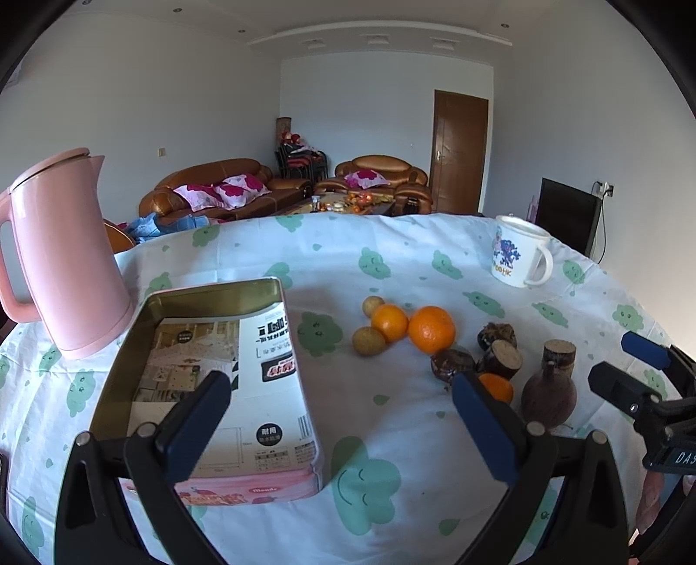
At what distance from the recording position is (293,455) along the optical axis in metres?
0.152

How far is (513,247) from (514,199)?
3.031 metres

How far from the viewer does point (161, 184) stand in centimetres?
204.1

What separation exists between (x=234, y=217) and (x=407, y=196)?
2109 millimetres

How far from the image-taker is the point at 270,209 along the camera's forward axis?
2581 millimetres

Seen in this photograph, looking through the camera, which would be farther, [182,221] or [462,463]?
[182,221]

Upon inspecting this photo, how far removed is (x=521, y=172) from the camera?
7.315 feet

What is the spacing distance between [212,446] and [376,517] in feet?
0.391

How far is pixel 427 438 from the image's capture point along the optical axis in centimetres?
16.4

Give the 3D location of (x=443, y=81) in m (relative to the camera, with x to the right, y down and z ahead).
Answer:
(1.615, -3.402, 2.898)

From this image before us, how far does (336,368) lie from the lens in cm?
22.5

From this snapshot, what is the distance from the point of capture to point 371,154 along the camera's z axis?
3810 millimetres

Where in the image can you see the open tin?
(208, 370)

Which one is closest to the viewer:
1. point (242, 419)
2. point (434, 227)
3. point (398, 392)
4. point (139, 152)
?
point (242, 419)

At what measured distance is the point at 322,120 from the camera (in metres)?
3.686

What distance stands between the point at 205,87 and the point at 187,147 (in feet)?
2.851

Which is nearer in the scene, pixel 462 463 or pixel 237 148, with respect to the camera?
pixel 462 463

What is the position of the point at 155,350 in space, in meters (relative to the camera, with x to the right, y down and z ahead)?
(-0.191, 0.055, 0.222)
